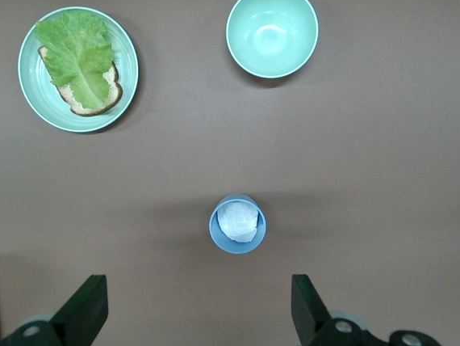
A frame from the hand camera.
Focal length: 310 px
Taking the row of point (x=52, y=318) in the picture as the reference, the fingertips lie above it.
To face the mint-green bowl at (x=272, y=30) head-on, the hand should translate 9.3 centimetres to the right and 24.4 centimetres up.
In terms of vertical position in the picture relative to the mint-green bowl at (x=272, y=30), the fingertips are further down.
